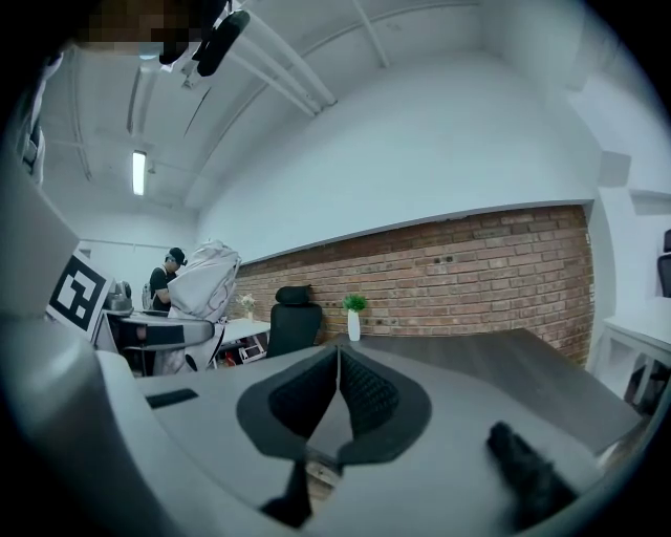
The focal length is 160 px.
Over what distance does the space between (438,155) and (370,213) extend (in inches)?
21.26

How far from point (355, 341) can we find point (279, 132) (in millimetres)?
2349

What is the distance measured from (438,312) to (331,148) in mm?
1412

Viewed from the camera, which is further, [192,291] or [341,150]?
[341,150]

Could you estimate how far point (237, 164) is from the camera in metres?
2.082

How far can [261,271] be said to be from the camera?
1.687 metres

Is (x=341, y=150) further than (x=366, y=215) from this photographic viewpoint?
Yes

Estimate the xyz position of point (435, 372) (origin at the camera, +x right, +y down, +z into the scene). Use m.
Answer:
(0.373, 0.397, 0.479)

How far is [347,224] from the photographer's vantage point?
0.997 metres

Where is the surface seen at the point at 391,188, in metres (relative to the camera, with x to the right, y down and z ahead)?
(0.323, -0.476, 0.854)

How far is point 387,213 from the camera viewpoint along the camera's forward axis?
865mm

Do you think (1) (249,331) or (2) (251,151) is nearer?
(1) (249,331)

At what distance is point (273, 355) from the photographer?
1.123 meters

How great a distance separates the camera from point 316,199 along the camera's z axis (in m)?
1.146

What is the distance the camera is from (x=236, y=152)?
1926 millimetres

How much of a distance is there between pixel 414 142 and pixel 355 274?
0.959 meters

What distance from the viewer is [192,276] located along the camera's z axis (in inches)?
6.29

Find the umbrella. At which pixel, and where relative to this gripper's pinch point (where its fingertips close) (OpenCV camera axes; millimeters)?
[202,281], offset (-164, -36, 60)
